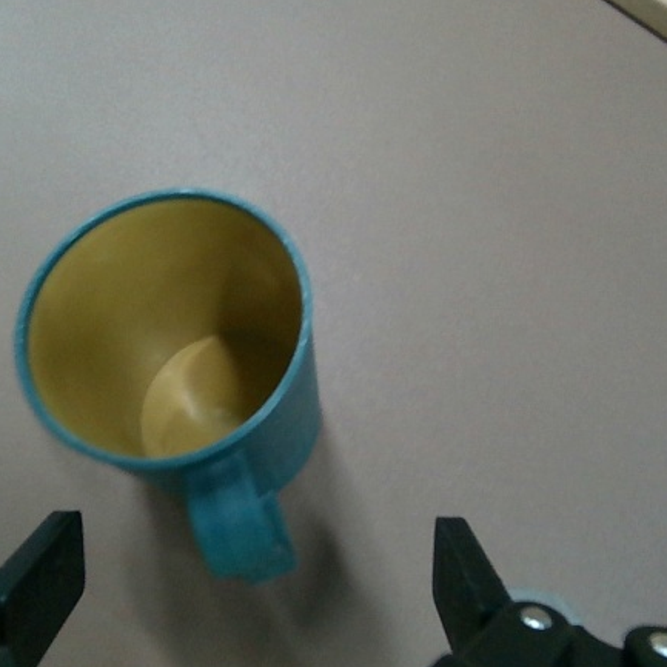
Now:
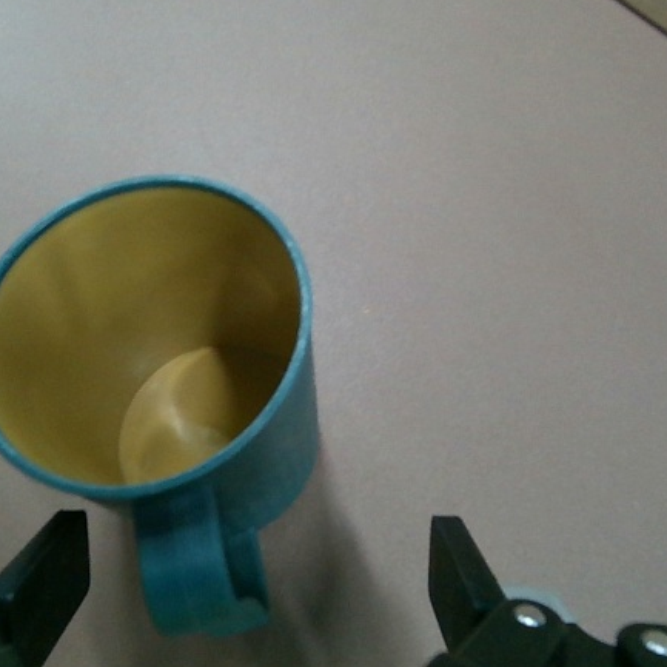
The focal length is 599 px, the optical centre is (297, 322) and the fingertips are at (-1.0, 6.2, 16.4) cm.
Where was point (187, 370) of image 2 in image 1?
[196, 358]
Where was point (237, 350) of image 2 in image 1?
[239, 338]
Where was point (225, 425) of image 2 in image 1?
[235, 405]
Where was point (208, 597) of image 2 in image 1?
[249, 544]
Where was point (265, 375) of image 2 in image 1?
[266, 358]
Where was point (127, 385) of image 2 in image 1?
[145, 373]
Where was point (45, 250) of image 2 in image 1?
[75, 259]
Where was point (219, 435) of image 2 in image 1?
[231, 414]
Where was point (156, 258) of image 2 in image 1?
[167, 261]
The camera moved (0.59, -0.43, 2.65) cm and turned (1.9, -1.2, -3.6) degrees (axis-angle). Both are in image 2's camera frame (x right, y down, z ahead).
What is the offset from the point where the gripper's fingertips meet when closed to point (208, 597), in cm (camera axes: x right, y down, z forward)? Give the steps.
Match in image 1: (249, 544)
Lens distortion: small
Corrected for the turn = (249, 544) rotated by (-1.9, 1.2, 3.6) degrees = (246, 563)
Disparity in x = 246 - 208 = 38 px
Pixels from centre = 246 - 297 = -51 px
Depth = (focal length * move right - pixels from centre * move ahead) / disparity = (599 * 0.59 - (-51) * 2.65) / 38 = (353.41 - (-135.15)) / 38 = 488.56 / 38 = 12.9 cm
Right of the camera = (x - centre x) * depth / focal length = (208 - 297) * 12.9 / 599 = -1.9 cm
Down from the camera = (y - centre y) * depth / focal length = (597 - 322) * 12.9 / 599 = 5.9 cm
Offset = (right, down, depth) - fingertips = (-1.9, 5.9, 12.9) - (-1.0, 6.2, 16.4) = (-0.9, -0.3, -3.5) cm
Between the fingers? maybe
